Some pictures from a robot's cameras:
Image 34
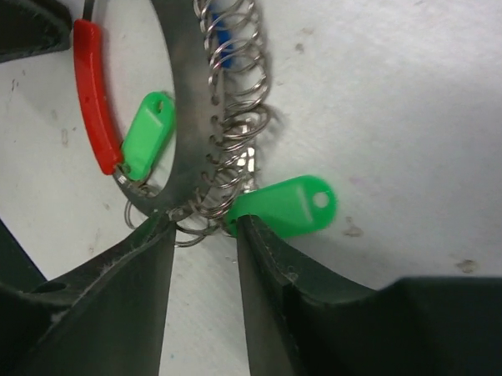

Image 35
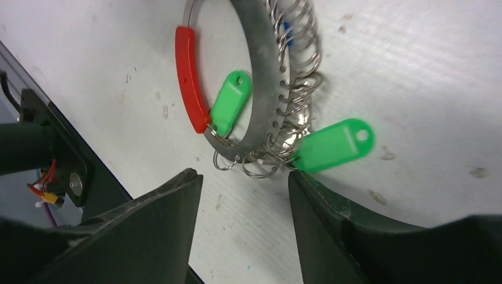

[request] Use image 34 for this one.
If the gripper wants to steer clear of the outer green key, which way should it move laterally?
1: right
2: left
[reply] 1
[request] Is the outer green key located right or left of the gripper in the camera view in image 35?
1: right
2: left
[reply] 1
